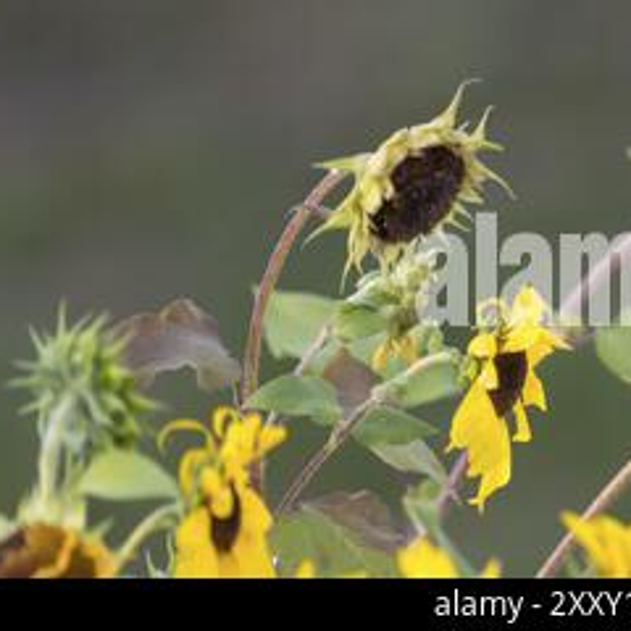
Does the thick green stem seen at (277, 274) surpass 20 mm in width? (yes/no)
No
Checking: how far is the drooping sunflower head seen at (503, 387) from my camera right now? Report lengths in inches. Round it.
73 in
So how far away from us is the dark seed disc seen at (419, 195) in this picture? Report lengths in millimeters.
1889 mm
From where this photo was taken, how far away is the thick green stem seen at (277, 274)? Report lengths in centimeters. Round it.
189 cm
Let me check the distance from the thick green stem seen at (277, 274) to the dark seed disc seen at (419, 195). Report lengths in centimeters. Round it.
8 cm
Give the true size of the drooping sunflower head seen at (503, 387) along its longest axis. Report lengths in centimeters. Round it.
11 cm
